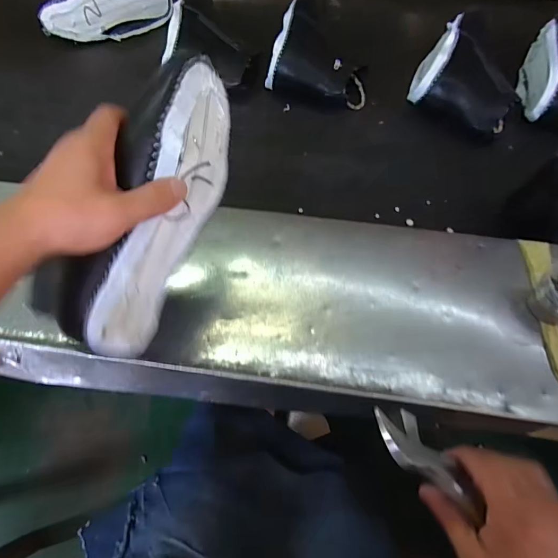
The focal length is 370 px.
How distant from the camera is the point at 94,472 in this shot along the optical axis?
999 millimetres

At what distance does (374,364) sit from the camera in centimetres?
42.0

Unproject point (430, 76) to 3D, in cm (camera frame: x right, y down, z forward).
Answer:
(23.1, -31.4, 60.7)

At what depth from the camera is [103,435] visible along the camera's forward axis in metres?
1.025

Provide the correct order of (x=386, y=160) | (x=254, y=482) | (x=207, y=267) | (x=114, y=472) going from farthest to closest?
(x=114, y=472), (x=386, y=160), (x=254, y=482), (x=207, y=267)

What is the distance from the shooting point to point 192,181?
0.302 metres

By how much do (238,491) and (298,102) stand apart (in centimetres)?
63.9

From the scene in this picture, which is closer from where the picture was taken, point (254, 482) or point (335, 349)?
point (335, 349)

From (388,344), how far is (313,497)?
28.2cm

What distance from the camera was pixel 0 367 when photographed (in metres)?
0.404

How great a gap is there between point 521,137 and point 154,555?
82.6cm

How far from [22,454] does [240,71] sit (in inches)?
41.06

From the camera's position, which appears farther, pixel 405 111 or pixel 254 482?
pixel 405 111

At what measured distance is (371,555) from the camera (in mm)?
506

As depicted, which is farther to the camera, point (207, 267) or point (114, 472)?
point (114, 472)

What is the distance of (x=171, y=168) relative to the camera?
28.1 cm

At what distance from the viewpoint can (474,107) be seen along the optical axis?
643 millimetres

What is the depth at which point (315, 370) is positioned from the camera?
0.407 metres

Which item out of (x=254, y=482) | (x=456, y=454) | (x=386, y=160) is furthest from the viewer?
(x=386, y=160)

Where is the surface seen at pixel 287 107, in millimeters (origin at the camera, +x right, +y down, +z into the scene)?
(13, -301, 662)

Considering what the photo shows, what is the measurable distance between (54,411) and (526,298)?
1.081m

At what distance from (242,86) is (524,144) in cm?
48.4

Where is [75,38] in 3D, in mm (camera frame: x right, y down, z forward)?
(-407, -480, 708)
